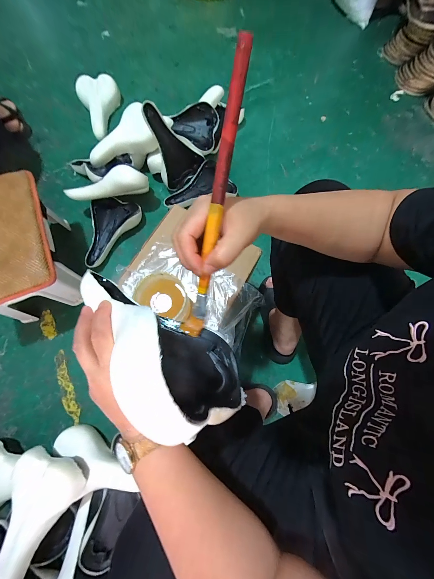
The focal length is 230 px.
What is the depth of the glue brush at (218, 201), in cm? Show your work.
Edges: (248, 32), (191, 336)
Real size parallel to the image plane ≈ 31.2 cm
Apparent size = √((248 - 191)² + (336 - 32)²) = 309 px
Distance = focal length · real size / apparent size = 230 · 31.2 / 309 = 23.2 cm
